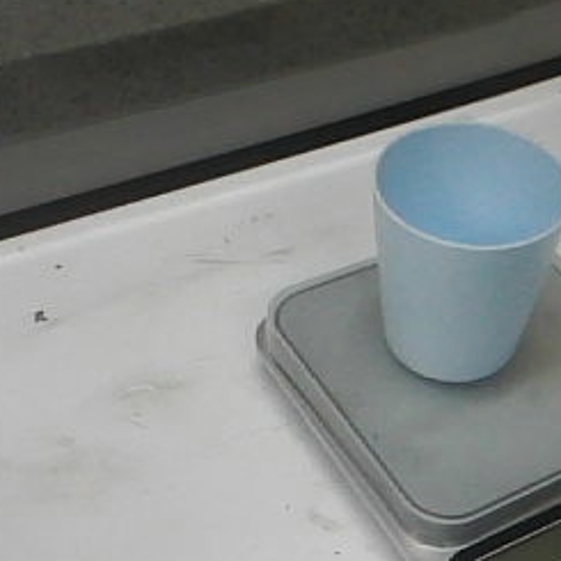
> From this photo, how wide is the cup, in millimeters? Tell me briefly.
Somewhere near 65 mm.
> Can you estimate how far the cup near [475, 200] is from the scale near [555, 498], in millimeters? Tell me briefly.
It comes to 124 mm.
> Can you estimate how long the cup is, in millimeters? Tell me briefly.
Probably 99 mm.
> Distance of the cup from the lens, in millimeters? Tell me briefly.
I'd estimate 452 mm.
